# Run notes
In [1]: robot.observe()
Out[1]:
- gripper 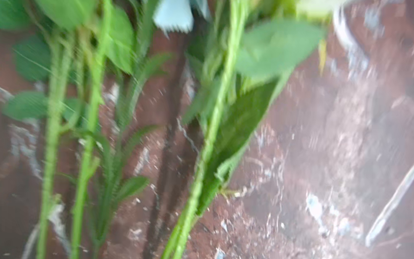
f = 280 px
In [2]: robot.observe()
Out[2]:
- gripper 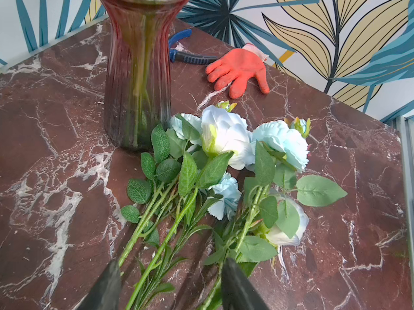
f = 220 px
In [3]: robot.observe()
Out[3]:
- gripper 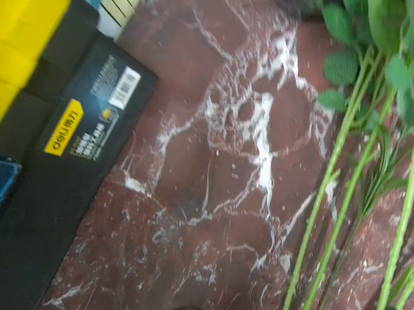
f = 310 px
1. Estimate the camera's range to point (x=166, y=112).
15.5 inches
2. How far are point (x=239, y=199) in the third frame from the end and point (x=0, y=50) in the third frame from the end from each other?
8.1 inches
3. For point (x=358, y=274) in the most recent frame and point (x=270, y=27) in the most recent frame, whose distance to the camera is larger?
point (x=270, y=27) in the most recent frame
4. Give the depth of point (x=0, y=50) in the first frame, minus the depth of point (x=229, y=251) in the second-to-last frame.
-2.8 inches
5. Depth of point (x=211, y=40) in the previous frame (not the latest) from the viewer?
22.4 inches
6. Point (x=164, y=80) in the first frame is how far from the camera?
7.7 inches
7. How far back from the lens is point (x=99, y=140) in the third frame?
15.1 inches
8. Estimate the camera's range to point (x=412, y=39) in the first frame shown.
8.1 inches
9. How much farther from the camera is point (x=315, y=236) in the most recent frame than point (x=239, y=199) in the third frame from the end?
2.6 inches
